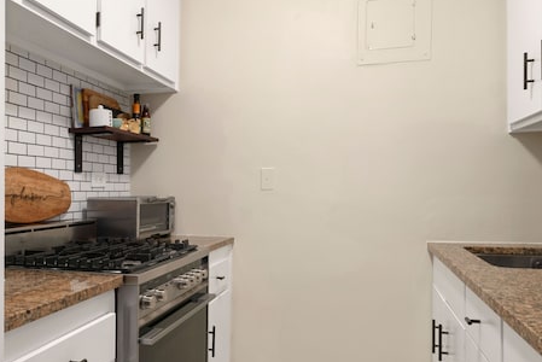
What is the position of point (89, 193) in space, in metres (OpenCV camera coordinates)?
(-0.96, 0.07, 2.19)

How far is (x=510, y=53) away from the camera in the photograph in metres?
2.18

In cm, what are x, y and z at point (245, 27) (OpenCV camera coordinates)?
(-15, -89, 250)

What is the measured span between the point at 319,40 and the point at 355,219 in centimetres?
100

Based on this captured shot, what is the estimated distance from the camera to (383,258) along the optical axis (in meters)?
2.32

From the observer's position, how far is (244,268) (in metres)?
2.45

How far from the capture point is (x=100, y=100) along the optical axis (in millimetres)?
2197

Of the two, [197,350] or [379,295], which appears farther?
[379,295]

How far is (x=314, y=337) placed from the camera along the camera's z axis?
2366 mm

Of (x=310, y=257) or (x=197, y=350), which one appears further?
(x=310, y=257)

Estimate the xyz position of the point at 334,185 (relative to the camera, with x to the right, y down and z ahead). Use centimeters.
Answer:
(34, 2, 238)

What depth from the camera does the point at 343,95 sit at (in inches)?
94.0

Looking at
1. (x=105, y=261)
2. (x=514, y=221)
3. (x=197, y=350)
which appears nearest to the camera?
(x=105, y=261)

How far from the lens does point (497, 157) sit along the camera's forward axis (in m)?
2.25

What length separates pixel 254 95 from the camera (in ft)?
8.12

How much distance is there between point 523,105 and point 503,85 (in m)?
0.32

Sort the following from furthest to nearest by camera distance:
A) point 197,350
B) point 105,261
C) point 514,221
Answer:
point 514,221
point 197,350
point 105,261

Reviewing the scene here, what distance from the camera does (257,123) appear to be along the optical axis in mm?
2467

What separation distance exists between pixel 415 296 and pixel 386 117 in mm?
948

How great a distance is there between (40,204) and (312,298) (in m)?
1.47

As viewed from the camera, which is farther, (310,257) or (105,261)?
(310,257)

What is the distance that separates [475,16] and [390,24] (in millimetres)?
403

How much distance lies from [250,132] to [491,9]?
1.36 m
